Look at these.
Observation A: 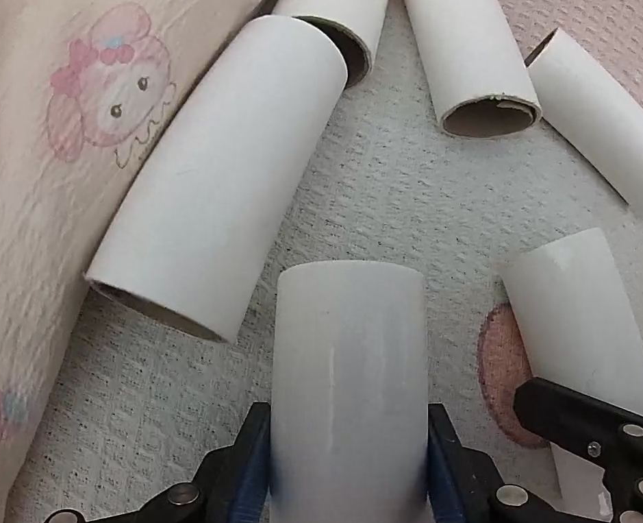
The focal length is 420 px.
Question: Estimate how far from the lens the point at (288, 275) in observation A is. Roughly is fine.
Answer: 4 in

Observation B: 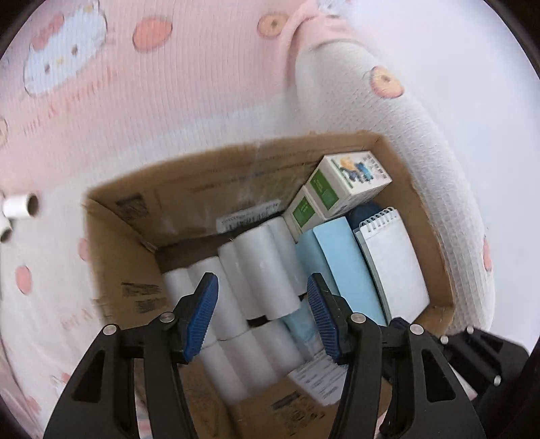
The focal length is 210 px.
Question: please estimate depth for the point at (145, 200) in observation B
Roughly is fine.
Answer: 6 in

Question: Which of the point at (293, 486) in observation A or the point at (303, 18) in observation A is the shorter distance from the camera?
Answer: The point at (293, 486) in observation A

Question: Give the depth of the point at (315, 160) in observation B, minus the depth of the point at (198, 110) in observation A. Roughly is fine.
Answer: 4 in

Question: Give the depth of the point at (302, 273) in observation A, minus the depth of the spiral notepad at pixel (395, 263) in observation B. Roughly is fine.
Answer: -4 in

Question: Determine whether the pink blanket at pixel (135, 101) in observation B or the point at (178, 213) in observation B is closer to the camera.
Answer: The point at (178, 213) in observation B

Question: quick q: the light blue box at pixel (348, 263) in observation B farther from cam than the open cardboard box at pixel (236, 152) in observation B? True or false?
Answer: True

